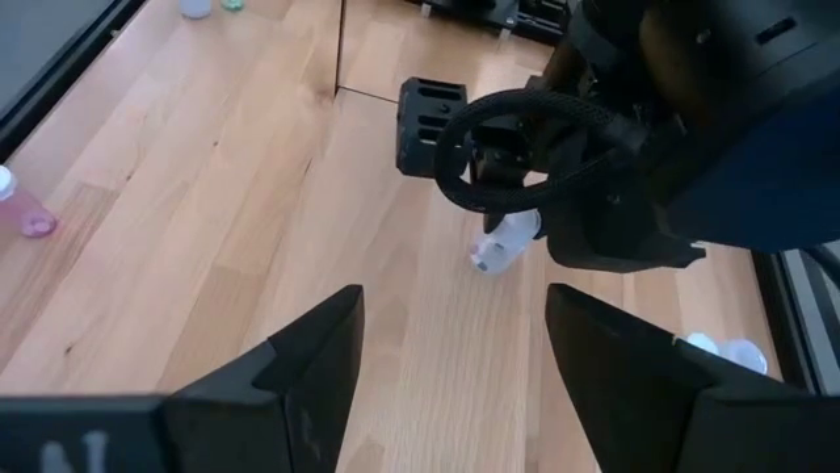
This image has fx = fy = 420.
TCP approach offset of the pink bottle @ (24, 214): 19.0 cm
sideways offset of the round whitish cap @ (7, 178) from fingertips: left: 28.4 cm
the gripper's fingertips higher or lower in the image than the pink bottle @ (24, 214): lower
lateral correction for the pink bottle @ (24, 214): left
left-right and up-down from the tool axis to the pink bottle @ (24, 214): left: 29.7 cm / down: 3.7 cm
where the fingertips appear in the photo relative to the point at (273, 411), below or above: above
